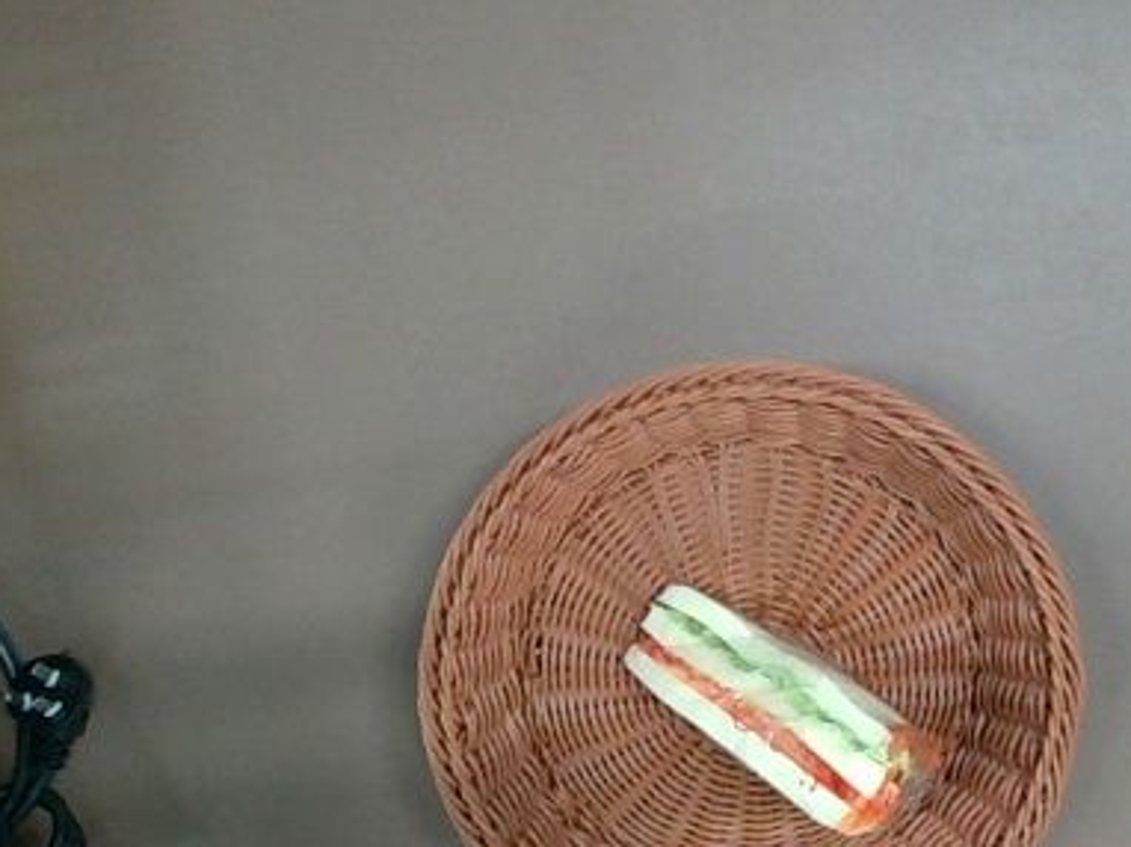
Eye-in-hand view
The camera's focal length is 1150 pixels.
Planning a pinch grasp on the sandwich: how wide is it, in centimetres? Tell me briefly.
Around 5.2 cm, I'd say.
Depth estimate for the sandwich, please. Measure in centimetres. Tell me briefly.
About 46.8 cm from the camera.
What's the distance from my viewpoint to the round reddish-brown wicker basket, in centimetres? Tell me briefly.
Around 55.9 cm.
